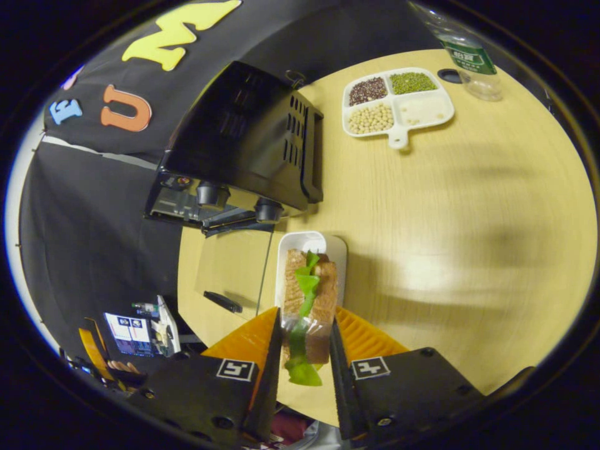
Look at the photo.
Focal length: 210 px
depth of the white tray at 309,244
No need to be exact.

10 inches

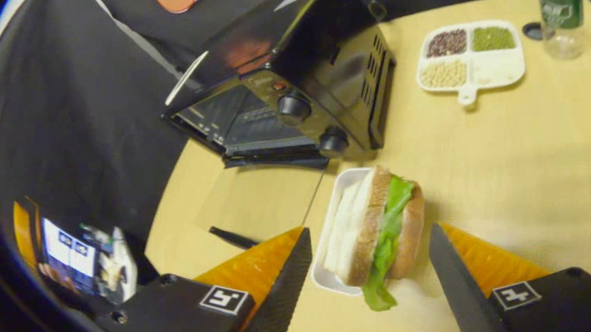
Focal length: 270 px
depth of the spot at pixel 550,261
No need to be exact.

5 inches

